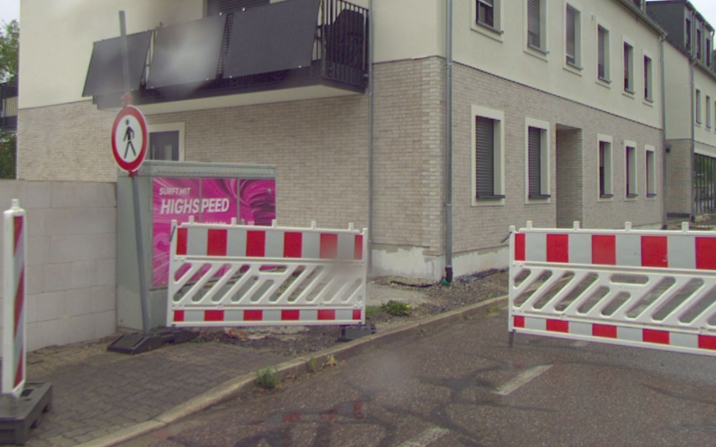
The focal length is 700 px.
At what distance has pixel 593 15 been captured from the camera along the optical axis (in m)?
17.8

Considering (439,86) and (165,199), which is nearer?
(165,199)

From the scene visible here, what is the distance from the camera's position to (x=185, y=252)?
6.50 meters

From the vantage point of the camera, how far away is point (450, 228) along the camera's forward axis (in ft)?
36.5

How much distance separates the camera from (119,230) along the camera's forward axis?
679 centimetres

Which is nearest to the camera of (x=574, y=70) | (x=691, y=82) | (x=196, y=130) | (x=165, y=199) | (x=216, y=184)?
(x=165, y=199)

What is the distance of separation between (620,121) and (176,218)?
1599 cm

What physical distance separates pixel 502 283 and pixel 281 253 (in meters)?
5.20

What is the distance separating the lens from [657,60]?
23.7 metres

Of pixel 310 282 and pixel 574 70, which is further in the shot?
pixel 574 70

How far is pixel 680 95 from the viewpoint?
29425mm

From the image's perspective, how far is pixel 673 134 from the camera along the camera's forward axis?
97.2ft

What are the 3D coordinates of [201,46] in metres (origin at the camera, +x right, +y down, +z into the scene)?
(-2.65, -2.89, 11.57)

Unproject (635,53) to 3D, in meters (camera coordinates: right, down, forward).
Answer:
(7.99, -4.80, 21.51)

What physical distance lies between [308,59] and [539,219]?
21.4ft

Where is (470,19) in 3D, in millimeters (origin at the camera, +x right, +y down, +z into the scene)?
(1853, -3260, 11815)

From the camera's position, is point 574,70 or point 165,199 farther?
point 574,70

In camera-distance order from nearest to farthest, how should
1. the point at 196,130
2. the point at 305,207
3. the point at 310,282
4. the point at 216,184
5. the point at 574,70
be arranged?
the point at 216,184, the point at 310,282, the point at 305,207, the point at 196,130, the point at 574,70

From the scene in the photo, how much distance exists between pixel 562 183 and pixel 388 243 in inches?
299

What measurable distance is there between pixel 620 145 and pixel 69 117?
14333 millimetres

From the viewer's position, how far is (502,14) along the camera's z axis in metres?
13.0

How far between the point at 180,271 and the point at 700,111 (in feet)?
92.8

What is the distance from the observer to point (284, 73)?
10867mm
